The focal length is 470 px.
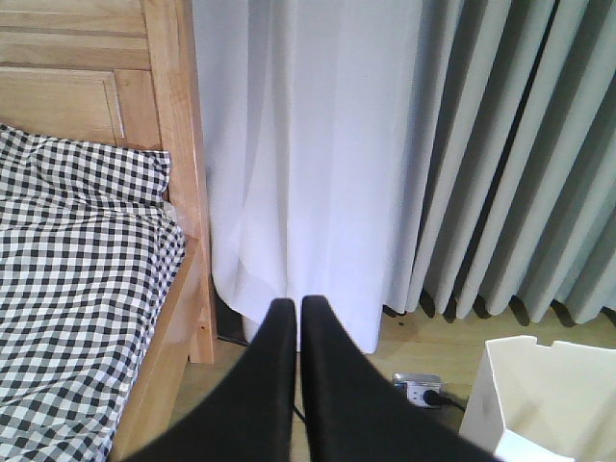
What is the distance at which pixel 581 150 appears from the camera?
113.2cm

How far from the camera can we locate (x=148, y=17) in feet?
2.455

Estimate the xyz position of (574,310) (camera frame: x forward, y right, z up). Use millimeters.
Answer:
(1348, 776, -279)

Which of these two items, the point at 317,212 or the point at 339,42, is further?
the point at 317,212

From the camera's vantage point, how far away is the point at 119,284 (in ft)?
2.230

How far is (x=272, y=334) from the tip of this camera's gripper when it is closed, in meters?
0.026

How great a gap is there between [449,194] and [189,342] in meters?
0.672

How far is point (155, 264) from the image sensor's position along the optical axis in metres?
0.748

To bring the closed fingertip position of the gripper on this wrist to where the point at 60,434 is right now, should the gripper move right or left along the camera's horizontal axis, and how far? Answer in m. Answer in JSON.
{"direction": "left", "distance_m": 0.242}

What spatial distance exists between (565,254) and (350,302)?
0.571m

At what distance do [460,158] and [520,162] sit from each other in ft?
0.413

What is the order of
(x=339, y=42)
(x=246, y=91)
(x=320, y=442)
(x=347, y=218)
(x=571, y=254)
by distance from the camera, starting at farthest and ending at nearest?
(x=571, y=254)
(x=347, y=218)
(x=246, y=91)
(x=339, y=42)
(x=320, y=442)

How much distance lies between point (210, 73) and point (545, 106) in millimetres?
685

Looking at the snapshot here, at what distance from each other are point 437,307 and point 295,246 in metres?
0.554

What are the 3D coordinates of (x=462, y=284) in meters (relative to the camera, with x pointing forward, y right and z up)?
(1.316, 0.454, -0.202)

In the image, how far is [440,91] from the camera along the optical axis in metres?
0.979

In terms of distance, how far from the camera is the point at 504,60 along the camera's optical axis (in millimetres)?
988

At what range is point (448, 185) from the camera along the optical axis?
111.4 cm

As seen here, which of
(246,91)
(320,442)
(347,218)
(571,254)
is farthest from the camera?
(571,254)

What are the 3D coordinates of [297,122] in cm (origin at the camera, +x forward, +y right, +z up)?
(89.1, 0.1, 16.5)

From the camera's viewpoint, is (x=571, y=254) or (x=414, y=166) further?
(x=571, y=254)

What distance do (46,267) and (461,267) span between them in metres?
1.016

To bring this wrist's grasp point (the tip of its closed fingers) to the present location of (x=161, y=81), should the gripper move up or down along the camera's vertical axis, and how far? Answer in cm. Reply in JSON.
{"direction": "up", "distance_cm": 24.8}

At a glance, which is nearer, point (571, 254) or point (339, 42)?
point (339, 42)

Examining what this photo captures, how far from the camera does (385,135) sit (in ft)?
3.082

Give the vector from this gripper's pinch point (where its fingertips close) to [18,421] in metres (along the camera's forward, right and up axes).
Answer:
(0.366, -0.283, -0.184)

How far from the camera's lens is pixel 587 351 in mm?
714
